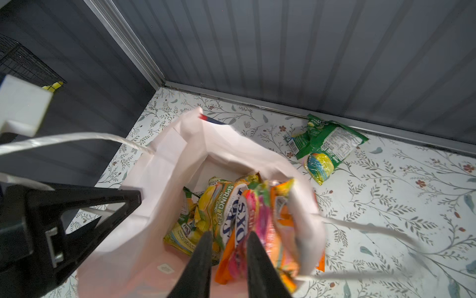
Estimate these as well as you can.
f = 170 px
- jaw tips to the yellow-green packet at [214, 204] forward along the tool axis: 7 inches
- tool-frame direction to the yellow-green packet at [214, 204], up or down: Down
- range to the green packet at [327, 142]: 15 inches
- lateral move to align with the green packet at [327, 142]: Right 8 inches
